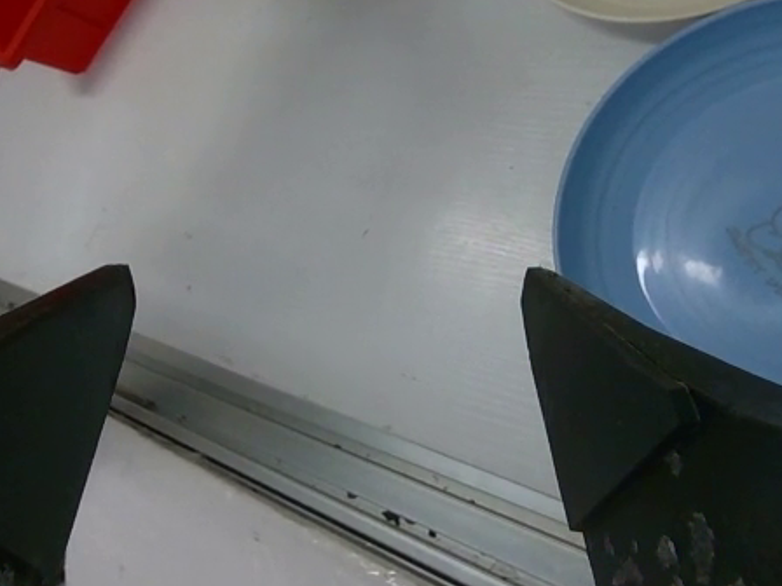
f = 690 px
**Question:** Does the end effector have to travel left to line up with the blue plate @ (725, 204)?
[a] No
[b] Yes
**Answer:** a

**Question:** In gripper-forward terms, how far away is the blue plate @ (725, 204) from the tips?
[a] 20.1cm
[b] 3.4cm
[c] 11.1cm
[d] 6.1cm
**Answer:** c

